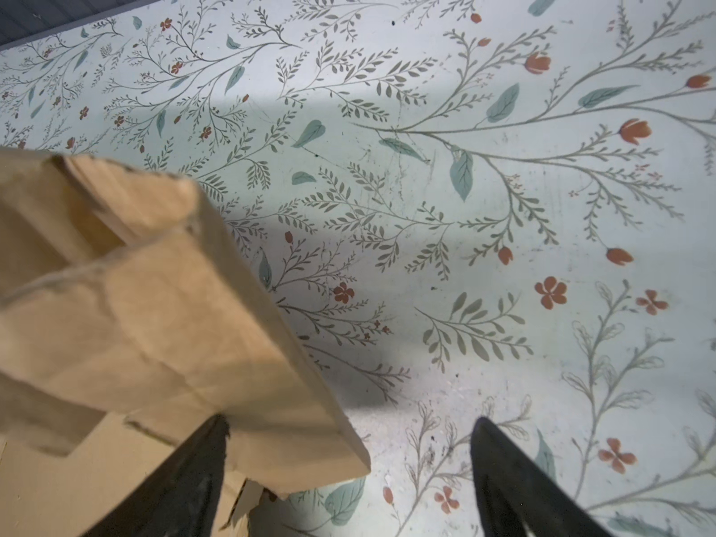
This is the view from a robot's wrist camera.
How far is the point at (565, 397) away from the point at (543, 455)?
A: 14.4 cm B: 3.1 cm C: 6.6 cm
B: 3.1 cm
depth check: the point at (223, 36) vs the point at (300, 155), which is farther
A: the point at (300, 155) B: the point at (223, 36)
B: the point at (223, 36)
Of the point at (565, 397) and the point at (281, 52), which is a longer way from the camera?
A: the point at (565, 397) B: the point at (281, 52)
B: the point at (281, 52)
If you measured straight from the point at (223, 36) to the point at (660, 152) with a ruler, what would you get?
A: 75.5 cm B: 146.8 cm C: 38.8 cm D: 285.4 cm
C: 38.8 cm
